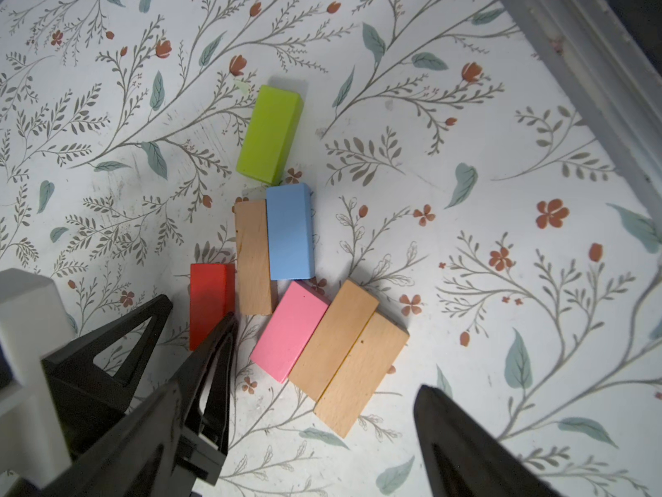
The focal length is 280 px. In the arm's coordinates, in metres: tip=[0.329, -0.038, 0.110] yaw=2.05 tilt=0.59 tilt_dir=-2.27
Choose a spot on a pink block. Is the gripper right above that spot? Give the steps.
Pink block: at (300, 311)
Spot straight below the gripper: (336, 339)
Offset right in the image ≈ -0.023 m
Offset up in the image ≈ 0.016 m
Image right, in the arm's axes = (cos(yaw), sin(yaw)) = (cos(2.05), sin(2.05)) = (-0.461, 0.887)
Image up, in the arm's axes = (-sin(yaw), cos(yaw)) = (-0.887, -0.461)
Move = offset right × image right + offset up × image up = -0.023 × (-0.461, 0.887) + 0.016 × (-0.887, -0.461) = (-0.004, -0.028) m
New position = tip + move = (0.329, -0.038) + (-0.004, -0.028) = (0.325, -0.066) m
Length of the move = √((-0.004)² + (-0.028)²) = 0.028 m
Lined up (within 0.02 m)? 0.028 ≥ 0.02, so no
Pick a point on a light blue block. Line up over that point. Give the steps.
Light blue block: at (289, 213)
Spot straight below the gripper: (336, 339)
Offset right in the image ≈ -0.031 m
Offset up in the image ≈ 0.077 m
Image right, in the arm's axes = (cos(yaw), sin(yaw)) = (cos(2.05), sin(2.05)) = (-0.461, 0.887)
Image up, in the arm's axes = (-sin(yaw), cos(yaw)) = (-0.887, -0.461)
Move = offset right × image right + offset up × image up = -0.031 × (-0.461, 0.887) + 0.077 × (-0.887, -0.461) = (-0.054, -0.063) m
New position = tip + move = (0.329, -0.038) + (-0.054, -0.063) = (0.275, -0.101) m
Length of the move = √((-0.054)² + (-0.063)²) = 0.083 m
Already lined up (within 0.02 m)? 0.083 ≥ 0.02, so no
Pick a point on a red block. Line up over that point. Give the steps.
Red block: at (212, 299)
Spot straight below the gripper: (336, 339)
Offset right in the image ≈ -0.089 m
Offset up in the image ≈ 0.022 m
Image right, in the arm's axes = (cos(yaw), sin(yaw)) = (cos(2.05), sin(2.05)) = (-0.461, 0.887)
Image up, in the arm's axes = (-sin(yaw), cos(yaw)) = (-0.887, -0.461)
Move = offset right × image right + offset up × image up = -0.089 × (-0.461, 0.887) + 0.022 × (-0.887, -0.461) = (0.022, -0.089) m
New position = tip + move = (0.329, -0.038) + (0.022, -0.089) = (0.351, -0.127) m
Length of the move = √(0.022² + (-0.089)²) = 0.092 m
Already lined up (within 0.02 m)? 0.092 ≥ 0.02, so no
